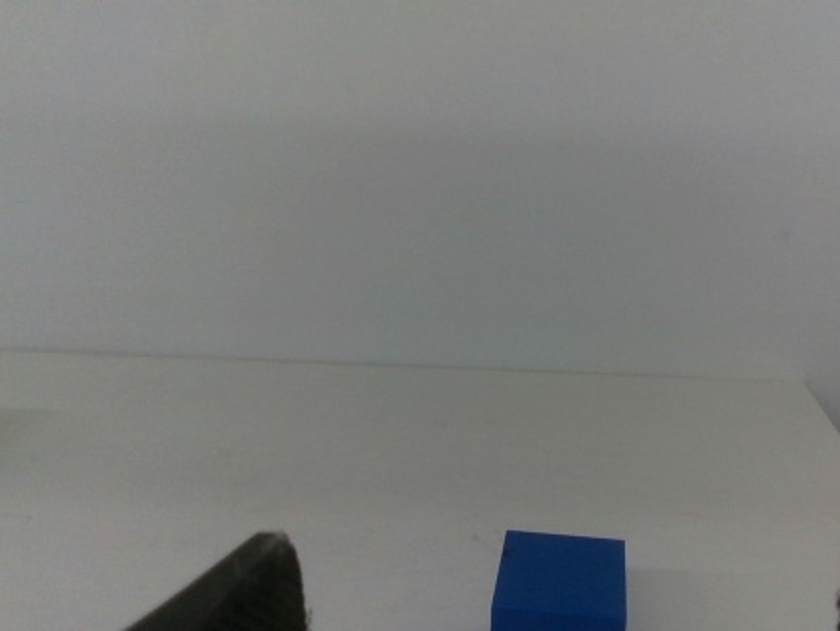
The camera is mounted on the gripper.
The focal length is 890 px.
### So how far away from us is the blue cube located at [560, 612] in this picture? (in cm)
~32.3 centimetres

